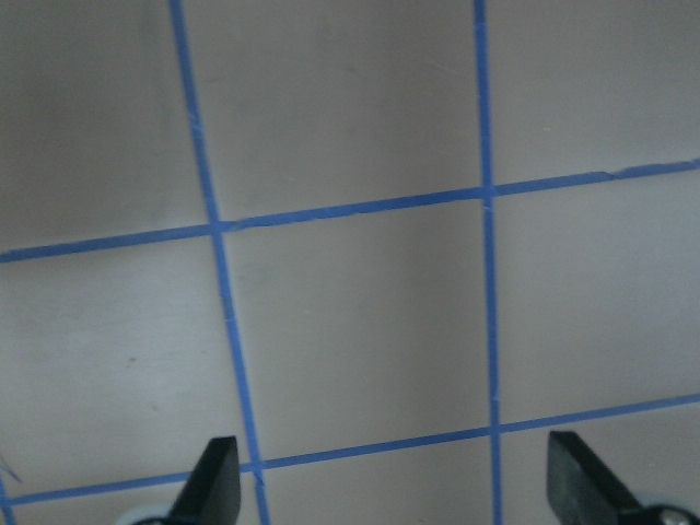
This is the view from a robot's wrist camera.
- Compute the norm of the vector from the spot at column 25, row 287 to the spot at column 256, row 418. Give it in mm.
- 235 millimetres
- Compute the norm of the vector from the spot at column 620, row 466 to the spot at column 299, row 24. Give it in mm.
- 534 millimetres
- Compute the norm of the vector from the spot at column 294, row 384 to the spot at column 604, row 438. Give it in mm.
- 323 millimetres
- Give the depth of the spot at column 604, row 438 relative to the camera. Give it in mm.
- 519 millimetres
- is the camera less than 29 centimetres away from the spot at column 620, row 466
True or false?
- false
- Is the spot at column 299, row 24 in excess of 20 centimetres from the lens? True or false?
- true
